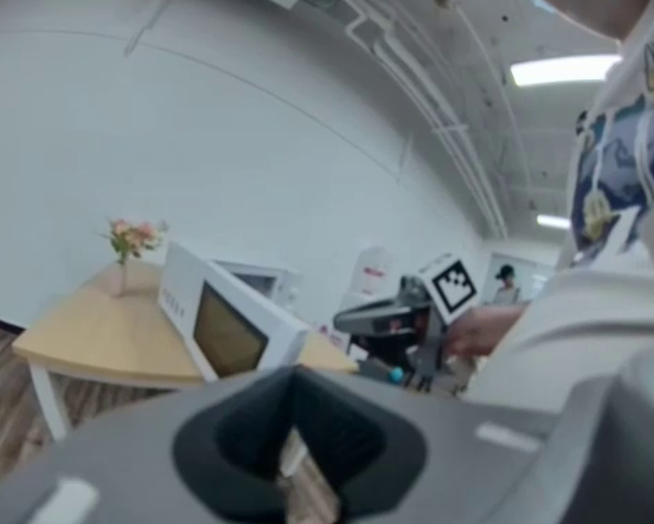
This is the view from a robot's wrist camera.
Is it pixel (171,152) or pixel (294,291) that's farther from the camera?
Pixel (171,152).
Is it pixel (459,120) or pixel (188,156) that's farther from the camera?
Pixel (459,120).
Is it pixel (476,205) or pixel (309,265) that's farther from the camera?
Pixel (476,205).
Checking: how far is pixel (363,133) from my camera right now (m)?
1.87 m.
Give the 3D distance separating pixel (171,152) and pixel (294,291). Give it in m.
1.12 m.
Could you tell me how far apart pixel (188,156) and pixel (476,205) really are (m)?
5.19 m.
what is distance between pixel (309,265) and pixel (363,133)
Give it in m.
1.38 m.
